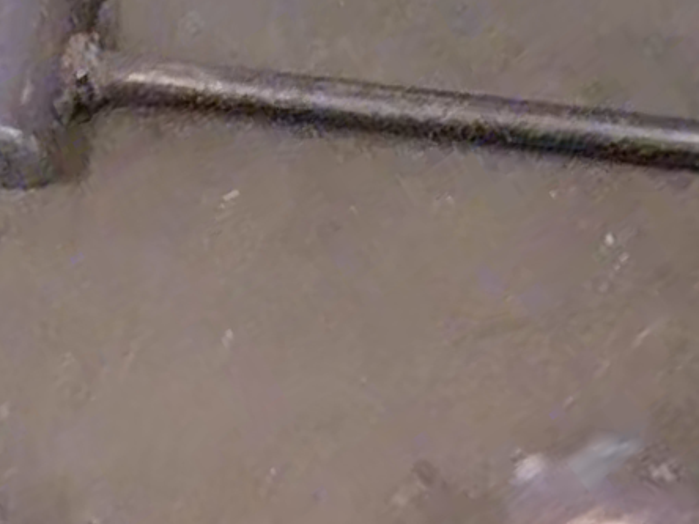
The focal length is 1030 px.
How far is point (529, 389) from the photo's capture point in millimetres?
634

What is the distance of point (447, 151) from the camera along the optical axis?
67.1 centimetres

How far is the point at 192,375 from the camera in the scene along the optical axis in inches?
24.78

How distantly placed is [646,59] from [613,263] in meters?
0.137

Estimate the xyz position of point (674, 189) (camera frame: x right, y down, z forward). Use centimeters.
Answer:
(20.9, -4.7, 67.8)

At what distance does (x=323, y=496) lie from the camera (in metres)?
0.594

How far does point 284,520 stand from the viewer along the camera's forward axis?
23.13 inches

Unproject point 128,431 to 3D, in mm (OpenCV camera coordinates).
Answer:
(-131, 100, 609)

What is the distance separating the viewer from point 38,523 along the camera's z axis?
22.80 inches

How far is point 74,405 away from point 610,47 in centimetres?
41.6

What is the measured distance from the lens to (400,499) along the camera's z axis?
590 mm

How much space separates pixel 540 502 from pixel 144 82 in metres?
0.361

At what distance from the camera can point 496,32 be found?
0.737m

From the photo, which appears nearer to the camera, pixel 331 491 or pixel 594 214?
pixel 331 491

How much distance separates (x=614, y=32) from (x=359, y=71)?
18.4 centimetres

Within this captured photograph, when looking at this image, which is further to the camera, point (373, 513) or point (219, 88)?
point (219, 88)

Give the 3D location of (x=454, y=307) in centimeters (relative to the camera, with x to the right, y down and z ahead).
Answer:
(6.6, 2.8, 65.7)

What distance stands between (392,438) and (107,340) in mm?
183

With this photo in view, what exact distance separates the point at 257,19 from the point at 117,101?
0.517ft

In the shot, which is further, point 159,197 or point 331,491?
point 159,197

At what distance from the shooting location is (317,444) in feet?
2.004
